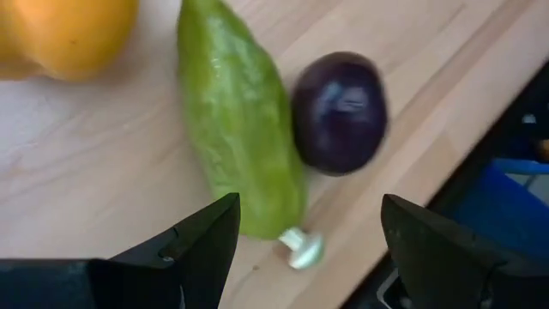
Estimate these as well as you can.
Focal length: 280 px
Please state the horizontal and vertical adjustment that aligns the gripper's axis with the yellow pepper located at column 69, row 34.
7.2 cm left, then 6.2 cm up
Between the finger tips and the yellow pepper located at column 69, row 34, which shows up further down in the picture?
the finger tips
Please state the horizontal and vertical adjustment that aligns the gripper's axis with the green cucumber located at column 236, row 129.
2.9 cm left, then 2.4 cm up
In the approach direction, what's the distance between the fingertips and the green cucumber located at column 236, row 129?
2.7 cm
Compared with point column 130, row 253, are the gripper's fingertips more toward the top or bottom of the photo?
top
